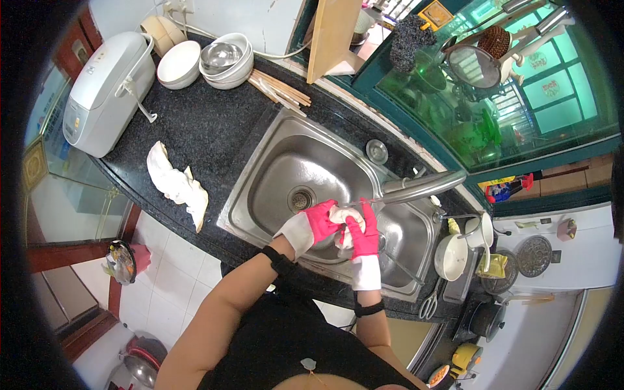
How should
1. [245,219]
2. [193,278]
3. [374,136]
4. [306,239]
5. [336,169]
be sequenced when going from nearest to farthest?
[306,239] → [245,219] → [374,136] → [336,169] → [193,278]

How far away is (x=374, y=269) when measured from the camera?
0.41 meters

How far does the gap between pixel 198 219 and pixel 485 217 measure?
1040 millimetres

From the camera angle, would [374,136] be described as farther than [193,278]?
No

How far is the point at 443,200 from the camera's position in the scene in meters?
0.72

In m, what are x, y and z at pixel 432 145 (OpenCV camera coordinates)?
(0.359, -0.160, 0.578)

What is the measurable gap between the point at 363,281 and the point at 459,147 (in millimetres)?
638

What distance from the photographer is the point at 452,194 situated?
707 millimetres

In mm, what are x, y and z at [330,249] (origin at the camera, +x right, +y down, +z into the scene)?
(21, 191, 656)

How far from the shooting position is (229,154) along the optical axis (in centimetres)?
47.2

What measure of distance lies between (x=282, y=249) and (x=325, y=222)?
14.6cm

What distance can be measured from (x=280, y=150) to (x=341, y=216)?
0.33 metres

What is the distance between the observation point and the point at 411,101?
52.4 centimetres

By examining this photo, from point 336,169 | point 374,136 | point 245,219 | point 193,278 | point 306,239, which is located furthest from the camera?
point 193,278

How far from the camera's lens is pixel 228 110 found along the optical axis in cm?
48.0

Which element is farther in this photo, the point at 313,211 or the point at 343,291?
the point at 343,291

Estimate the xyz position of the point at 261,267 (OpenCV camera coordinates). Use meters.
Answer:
(-0.117, 0.139, 0.342)

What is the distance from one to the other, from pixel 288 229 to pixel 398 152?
457 millimetres

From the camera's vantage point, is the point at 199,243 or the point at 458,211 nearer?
the point at 199,243

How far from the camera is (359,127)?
23.74 inches

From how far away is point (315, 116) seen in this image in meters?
0.57

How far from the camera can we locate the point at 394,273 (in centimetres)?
78.1

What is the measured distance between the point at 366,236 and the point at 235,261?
1.069 feet
